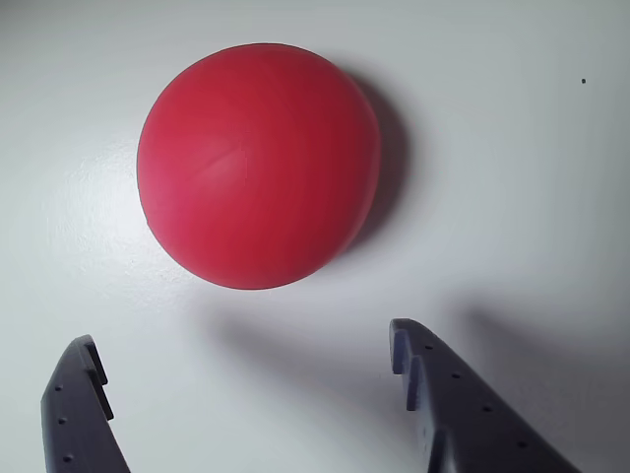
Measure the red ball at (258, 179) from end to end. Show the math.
Physical size ≈ 5.4 cm
Edge pixels: (258, 44), (258, 288)
Apparent size = 288 - 44 = 244 px
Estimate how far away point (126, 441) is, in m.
0.158
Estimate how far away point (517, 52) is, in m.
0.152
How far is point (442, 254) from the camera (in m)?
0.155
